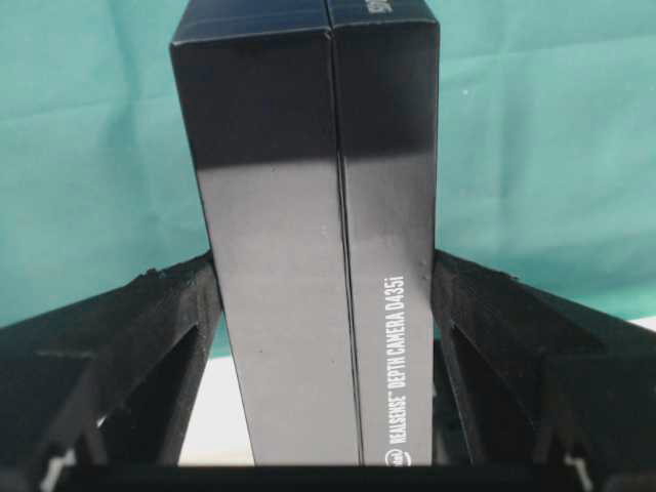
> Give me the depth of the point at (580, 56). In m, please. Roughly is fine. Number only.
0.45
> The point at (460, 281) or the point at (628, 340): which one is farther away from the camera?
point at (460, 281)
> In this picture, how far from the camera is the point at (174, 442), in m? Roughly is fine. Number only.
0.14
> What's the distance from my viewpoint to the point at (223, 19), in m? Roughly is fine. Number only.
0.13
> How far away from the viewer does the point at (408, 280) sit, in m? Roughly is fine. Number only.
0.15
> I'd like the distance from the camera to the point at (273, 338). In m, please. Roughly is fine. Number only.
0.16
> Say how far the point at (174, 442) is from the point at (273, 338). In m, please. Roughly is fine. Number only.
0.04
